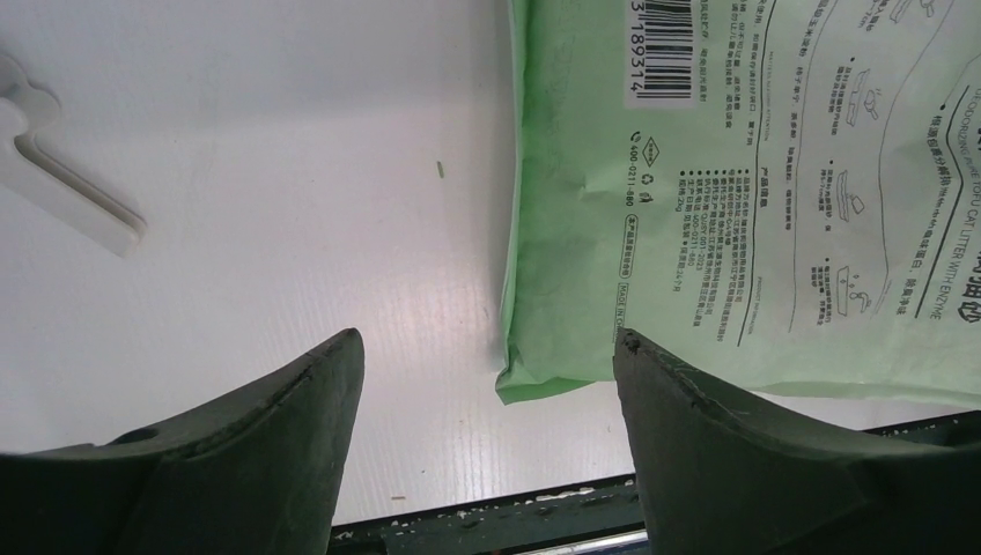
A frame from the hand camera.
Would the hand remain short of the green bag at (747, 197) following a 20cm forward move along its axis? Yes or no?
no
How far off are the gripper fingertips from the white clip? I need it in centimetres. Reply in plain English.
The white clip is 21.5cm away.
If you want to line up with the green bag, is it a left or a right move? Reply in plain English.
Confirmed: right.
